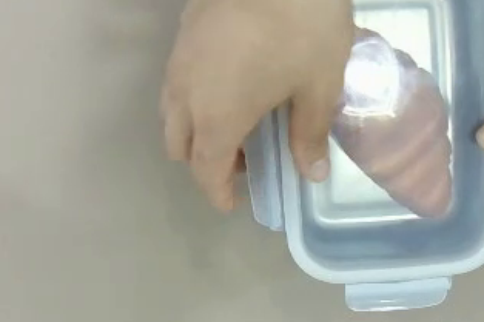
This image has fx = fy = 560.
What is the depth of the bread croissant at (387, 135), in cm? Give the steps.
Physical span ≈ 6.8 cm
Edge pixels: (359, 167), (435, 84)
Apparent span = √((435 - 359)² + (167 - 84)²) = 113 px
Distance = focal length · physical span / apparent span = 560 · 6.8 / 113 = 33.7 cm
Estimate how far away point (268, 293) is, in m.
0.40
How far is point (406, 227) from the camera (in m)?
0.38
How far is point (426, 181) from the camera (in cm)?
33.0
